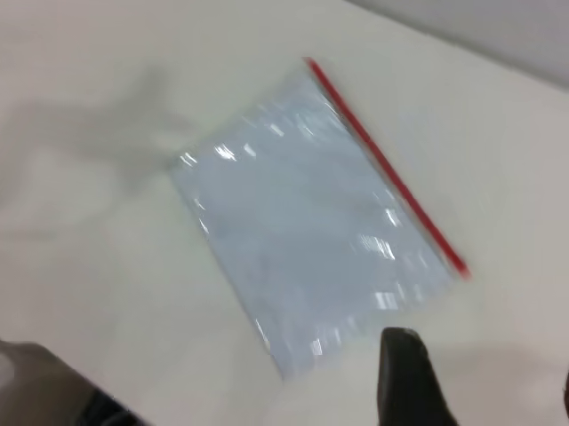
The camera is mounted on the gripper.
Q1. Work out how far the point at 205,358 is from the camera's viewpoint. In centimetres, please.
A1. 62.1 centimetres.

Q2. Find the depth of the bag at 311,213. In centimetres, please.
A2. 64.5 centimetres.

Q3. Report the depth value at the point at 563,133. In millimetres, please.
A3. 615 millimetres.

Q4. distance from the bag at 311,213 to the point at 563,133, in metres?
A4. 0.297 metres.

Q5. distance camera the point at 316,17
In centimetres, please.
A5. 72.2 centimetres.

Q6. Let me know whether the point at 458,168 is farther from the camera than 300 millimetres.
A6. Yes.

